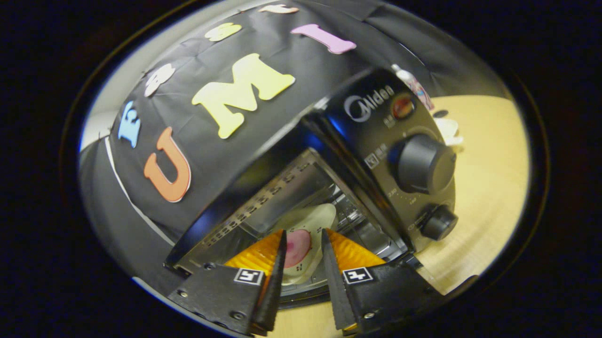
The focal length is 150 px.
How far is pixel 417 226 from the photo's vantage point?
0.282ft

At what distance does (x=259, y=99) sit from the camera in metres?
0.45

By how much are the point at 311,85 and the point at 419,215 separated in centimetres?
52.2

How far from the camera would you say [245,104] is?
0.45m

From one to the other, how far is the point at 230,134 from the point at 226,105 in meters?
0.13

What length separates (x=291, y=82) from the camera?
1.439 feet

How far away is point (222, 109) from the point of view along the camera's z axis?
1.462ft

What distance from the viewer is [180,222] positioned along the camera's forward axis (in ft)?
1.70

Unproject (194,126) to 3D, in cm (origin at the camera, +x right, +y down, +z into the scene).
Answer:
(-41.2, -19.8, 44.4)

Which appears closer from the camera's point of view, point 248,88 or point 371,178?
point 371,178

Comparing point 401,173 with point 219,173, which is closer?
point 401,173

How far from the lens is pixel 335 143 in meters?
0.07

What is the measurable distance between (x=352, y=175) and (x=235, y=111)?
1.706ft

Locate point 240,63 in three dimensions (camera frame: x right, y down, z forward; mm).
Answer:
(-238, -475, 398)

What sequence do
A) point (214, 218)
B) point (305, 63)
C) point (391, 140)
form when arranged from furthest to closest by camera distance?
point (305, 63), point (214, 218), point (391, 140)

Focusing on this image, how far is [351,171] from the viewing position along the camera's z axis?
7.1 cm

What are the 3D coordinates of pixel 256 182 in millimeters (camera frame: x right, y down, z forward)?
(-24, 6, 77)

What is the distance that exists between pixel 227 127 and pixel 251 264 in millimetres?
514

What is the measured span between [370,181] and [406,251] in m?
0.11

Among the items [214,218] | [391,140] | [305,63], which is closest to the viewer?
[391,140]

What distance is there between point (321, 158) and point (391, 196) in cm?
4.7

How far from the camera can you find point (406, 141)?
0.210 feet

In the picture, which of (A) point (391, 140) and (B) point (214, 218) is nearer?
(A) point (391, 140)
